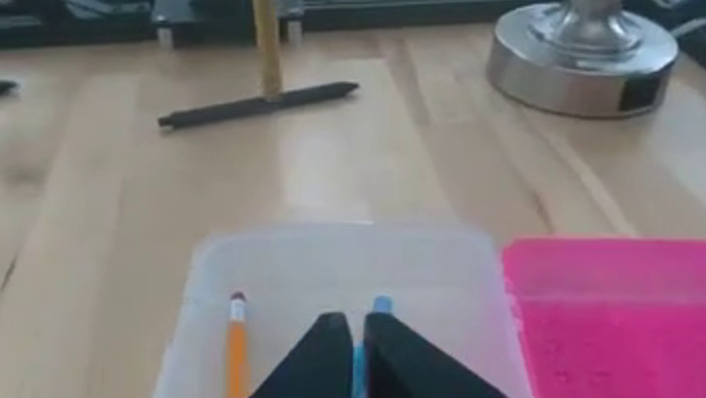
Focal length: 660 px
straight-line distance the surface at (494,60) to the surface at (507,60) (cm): 1.6
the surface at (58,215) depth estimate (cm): 36.5
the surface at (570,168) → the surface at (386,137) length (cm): 11.6
